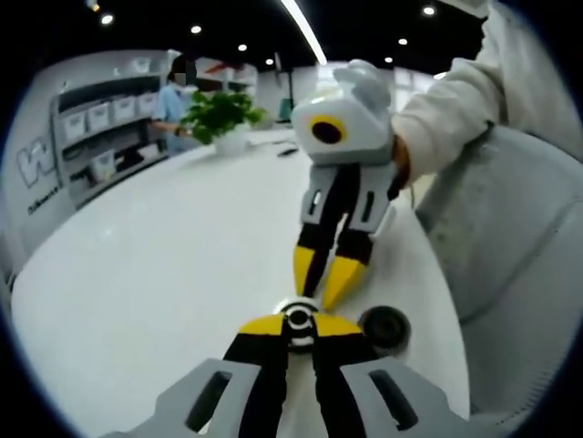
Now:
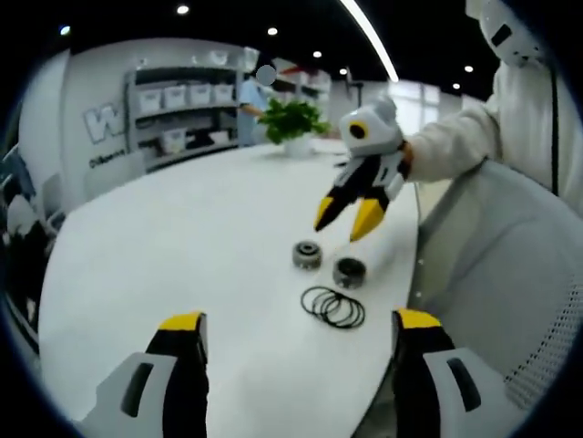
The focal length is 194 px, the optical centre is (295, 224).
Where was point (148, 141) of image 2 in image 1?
[78, 173]
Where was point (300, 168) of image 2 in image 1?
[238, 167]
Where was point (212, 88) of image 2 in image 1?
[136, 99]
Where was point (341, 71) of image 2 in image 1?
[267, 61]
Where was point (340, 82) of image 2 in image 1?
[268, 72]
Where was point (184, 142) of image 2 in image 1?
[114, 165]
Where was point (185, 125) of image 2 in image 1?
[113, 146]
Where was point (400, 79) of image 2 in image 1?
[329, 61]
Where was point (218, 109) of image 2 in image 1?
[144, 122]
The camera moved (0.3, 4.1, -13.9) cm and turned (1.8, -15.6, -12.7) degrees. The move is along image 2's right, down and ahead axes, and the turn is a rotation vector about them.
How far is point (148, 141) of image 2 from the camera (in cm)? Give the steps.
Match in image 1: (78, 173)
Lens distortion: too large to triangulate
Depth ~ 185.8 cm
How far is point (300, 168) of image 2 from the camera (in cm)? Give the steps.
Match in image 1: (238, 167)
Lens distortion: small
With the camera's turn undone = (238, 167) rotated by (-1.8, 15.6, 12.7) degrees = (305, 170)
Parallax in x = 305 - 300 = 5 px, too small to triangulate
Depth ~ 74.0 cm
